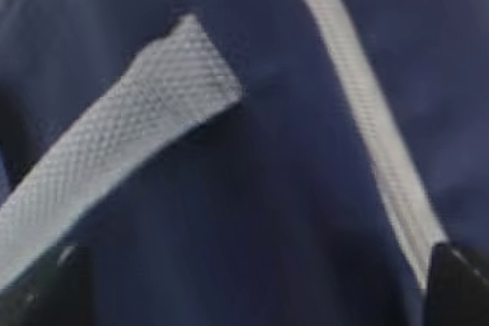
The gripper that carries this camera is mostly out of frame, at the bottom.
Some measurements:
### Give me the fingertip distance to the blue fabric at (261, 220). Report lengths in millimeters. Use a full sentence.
The blue fabric at (261, 220) sits 17 millimeters from the gripper's fingertips.

